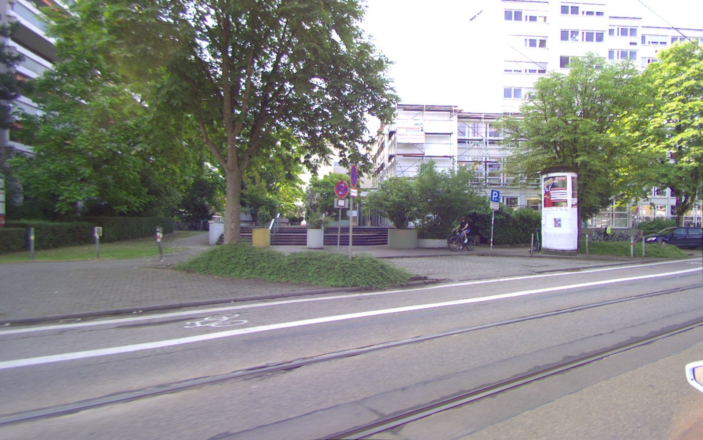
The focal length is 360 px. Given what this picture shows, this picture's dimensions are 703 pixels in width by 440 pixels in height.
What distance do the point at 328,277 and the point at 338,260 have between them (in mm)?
726

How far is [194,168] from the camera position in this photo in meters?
21.2

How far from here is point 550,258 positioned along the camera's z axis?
16.3 m

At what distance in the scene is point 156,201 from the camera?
72.9ft

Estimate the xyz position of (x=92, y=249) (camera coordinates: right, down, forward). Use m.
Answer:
(-10.39, 1.02, 14.32)

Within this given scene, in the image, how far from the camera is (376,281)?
9442 mm

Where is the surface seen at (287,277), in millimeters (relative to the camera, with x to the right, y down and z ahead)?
(-1760, 1383, 9577)

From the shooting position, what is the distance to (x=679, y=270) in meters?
12.6

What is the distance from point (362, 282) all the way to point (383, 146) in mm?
5440

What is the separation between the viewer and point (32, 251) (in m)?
12.3

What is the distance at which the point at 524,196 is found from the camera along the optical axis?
118 feet

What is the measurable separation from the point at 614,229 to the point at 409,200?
27629mm

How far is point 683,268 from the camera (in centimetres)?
1334

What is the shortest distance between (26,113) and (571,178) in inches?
1012

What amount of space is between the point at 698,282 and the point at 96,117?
24492 mm

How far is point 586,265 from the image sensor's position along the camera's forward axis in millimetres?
14197

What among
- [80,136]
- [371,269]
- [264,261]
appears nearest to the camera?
[371,269]

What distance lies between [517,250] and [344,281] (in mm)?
13074

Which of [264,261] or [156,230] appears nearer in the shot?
[264,261]

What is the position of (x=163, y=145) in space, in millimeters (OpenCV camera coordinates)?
(-10420, -4075, 19741)

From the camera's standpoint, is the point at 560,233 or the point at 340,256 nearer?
the point at 340,256

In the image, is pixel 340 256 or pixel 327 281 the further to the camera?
pixel 340 256

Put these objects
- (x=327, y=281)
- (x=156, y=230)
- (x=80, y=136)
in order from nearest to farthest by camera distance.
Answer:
(x=327, y=281) → (x=80, y=136) → (x=156, y=230)
